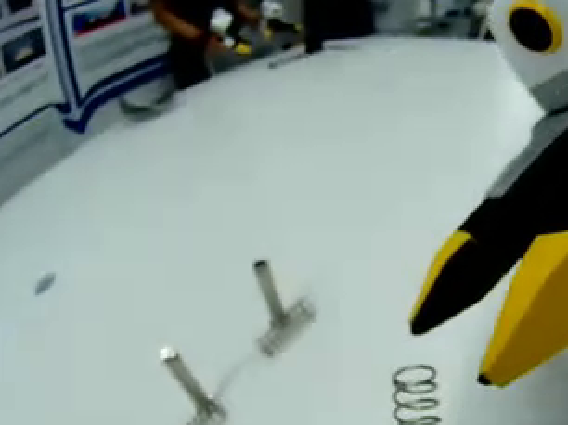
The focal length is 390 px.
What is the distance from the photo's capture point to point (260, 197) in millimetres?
485

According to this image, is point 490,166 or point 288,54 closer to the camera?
point 490,166

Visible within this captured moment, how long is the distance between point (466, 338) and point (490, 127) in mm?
432

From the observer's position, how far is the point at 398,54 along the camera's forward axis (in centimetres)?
119.2

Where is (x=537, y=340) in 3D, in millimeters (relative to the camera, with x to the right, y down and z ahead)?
(71, 36, 91)

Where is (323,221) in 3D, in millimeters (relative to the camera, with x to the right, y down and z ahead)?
(41, 10, 407)

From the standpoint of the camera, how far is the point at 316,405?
23.1cm

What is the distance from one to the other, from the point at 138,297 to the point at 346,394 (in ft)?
0.78

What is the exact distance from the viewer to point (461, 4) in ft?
11.09

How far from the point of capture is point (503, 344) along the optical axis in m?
0.09

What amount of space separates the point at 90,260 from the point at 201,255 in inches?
6.91

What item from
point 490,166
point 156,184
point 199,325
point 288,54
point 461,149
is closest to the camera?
point 199,325

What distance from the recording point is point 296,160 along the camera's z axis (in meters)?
0.56

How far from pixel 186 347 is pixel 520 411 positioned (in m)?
0.25

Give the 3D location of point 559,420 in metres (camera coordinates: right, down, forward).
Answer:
(0.158, 0.124, 0.168)

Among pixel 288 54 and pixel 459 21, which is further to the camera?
pixel 459 21

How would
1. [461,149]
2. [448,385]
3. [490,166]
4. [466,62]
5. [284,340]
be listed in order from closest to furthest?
[448,385]
[284,340]
[490,166]
[461,149]
[466,62]

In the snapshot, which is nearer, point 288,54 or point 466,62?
point 466,62

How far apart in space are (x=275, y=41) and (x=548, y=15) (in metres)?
1.74

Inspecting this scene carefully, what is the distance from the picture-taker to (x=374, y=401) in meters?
0.22

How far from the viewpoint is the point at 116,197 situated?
0.61 meters

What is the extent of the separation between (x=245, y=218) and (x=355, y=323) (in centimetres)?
20.8

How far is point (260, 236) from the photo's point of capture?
41.1 centimetres
